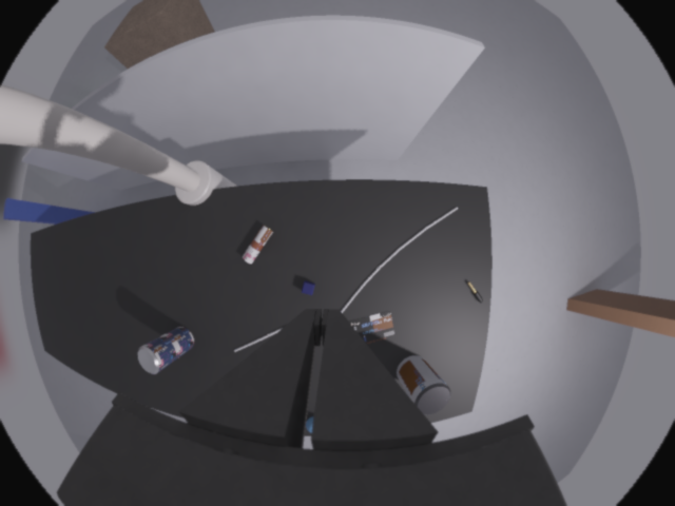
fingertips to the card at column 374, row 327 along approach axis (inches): 10.1
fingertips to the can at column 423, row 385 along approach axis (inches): 5.4
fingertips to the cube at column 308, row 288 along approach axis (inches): 10.1
